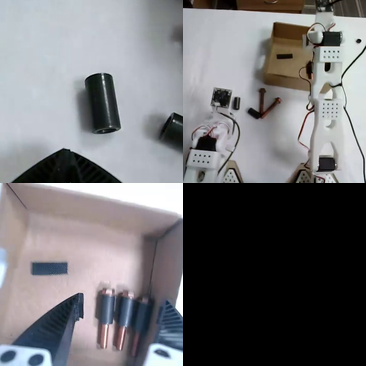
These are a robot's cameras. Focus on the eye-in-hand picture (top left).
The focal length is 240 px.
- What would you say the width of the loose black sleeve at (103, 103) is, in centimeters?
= 1.7
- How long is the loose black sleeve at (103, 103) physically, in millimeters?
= 40
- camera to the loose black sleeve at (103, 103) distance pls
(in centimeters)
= 14.9
